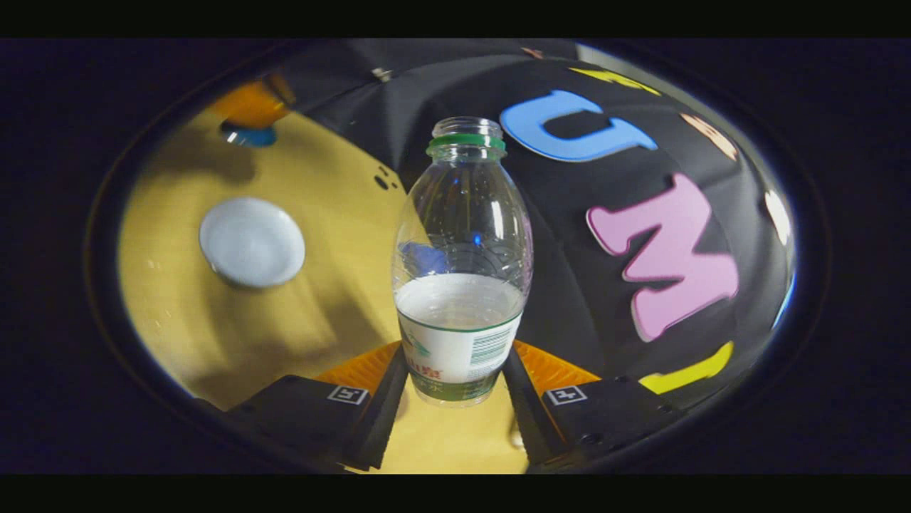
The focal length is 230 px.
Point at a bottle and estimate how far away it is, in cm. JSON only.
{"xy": [463, 262], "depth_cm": 8.7}
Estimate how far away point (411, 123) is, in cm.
60.8
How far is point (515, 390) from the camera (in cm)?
10.1
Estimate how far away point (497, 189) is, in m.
0.09
